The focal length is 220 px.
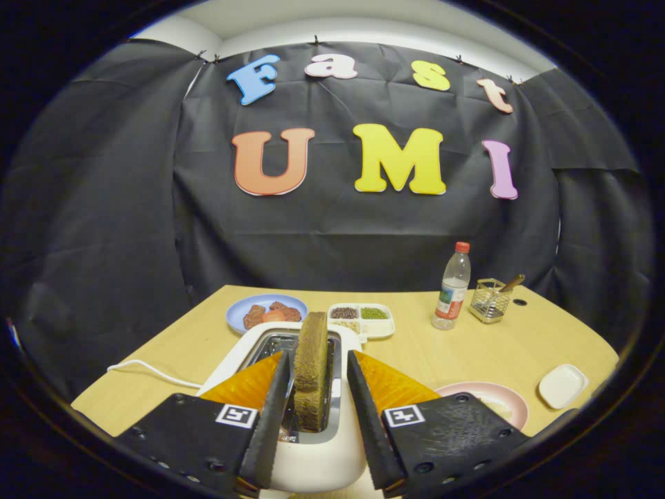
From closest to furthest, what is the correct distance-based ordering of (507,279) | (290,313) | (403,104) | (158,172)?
1. (290,313)
2. (158,172)
3. (403,104)
4. (507,279)

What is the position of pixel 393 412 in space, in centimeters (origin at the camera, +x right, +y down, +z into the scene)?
(2.4, 7.2, 6.1)

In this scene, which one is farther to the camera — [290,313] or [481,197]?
[481,197]

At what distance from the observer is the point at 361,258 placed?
813mm

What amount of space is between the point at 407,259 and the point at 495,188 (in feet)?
1.824

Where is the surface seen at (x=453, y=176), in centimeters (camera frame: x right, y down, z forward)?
(48.8, -33.8, 75.7)

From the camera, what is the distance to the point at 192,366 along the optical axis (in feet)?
0.995

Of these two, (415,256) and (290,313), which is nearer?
(290,313)

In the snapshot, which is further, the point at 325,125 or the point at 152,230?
the point at 325,125

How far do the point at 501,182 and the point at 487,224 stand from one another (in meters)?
0.245

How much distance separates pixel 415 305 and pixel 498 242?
0.572 m

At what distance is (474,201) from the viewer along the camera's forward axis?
0.763 metres

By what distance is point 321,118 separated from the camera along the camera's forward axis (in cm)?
72.5

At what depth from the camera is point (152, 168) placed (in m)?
0.541

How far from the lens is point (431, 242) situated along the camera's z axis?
80.1 centimetres

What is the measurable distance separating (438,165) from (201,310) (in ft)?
3.327

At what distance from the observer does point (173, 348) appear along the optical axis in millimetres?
341

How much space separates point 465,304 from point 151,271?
1.055 m

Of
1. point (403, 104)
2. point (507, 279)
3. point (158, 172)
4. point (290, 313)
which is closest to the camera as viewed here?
point (290, 313)

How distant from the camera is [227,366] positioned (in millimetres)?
144

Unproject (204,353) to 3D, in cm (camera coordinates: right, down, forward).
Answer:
(-26.1, 24.4, 35.1)

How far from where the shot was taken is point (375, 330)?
1.510 feet

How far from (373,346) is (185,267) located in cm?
76.8
